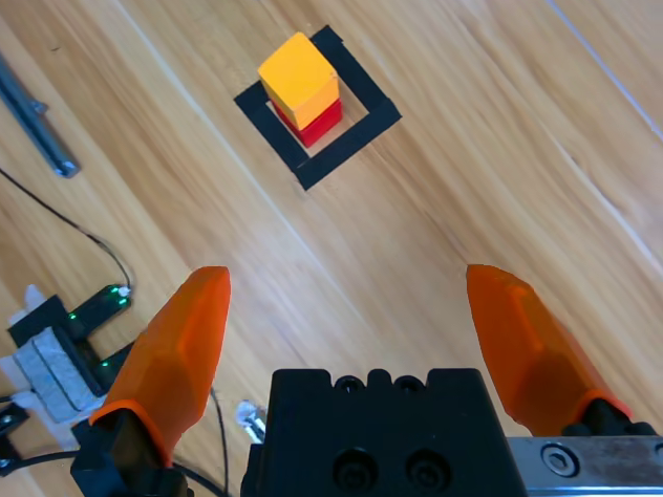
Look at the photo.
Between the surface at (272, 210) and the surface at (513, 200), the distance is 20.1 cm.
The surface at (649, 171) has a depth from the camera of 33.2 cm.
Measured from the camera, the surface at (272, 210) is 35.0 cm away.
The surface at (145, 147) lies at a distance from the surface at (21, 388) of about 23.8 cm.
